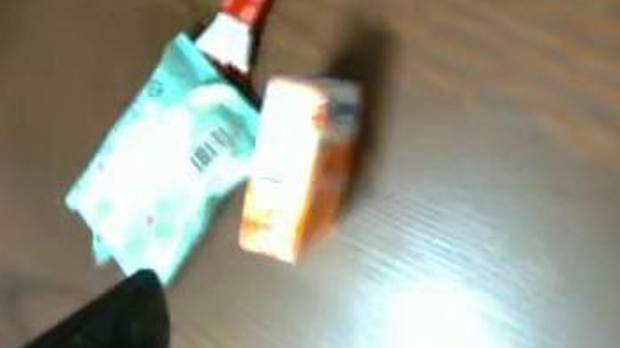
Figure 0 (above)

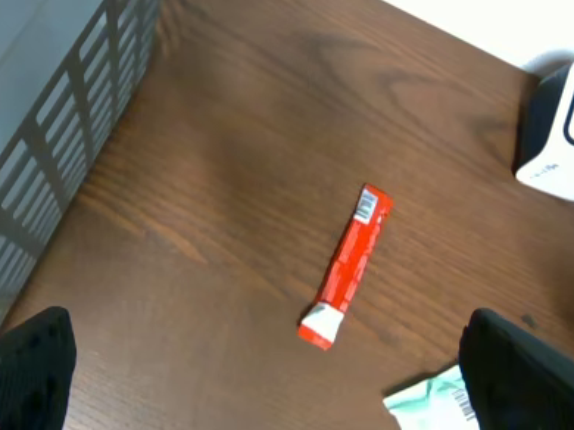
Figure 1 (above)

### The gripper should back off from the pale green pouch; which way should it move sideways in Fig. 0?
right

